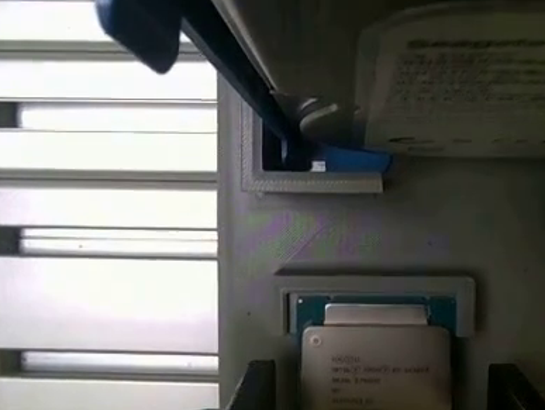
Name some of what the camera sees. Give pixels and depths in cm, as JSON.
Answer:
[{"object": "cpu", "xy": [376, 383], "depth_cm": 15.2}]

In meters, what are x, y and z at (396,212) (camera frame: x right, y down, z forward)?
(0.037, 0.002, 0.163)

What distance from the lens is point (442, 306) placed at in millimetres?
153

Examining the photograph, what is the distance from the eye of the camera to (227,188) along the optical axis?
17.1 cm

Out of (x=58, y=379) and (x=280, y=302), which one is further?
(x=58, y=379)

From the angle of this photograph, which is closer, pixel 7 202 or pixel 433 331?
pixel 433 331

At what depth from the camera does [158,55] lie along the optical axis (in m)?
0.047

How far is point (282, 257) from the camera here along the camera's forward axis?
0.168m

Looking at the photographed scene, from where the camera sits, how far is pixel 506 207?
0.519 feet

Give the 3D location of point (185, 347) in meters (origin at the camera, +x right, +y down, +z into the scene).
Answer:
(-0.028, 0.045, 0.180)

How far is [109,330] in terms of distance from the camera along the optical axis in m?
0.184

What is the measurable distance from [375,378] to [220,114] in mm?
90

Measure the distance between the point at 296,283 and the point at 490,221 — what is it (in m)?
0.060

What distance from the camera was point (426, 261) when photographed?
162 mm

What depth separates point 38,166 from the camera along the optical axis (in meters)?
0.186

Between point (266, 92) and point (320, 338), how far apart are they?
0.089 m
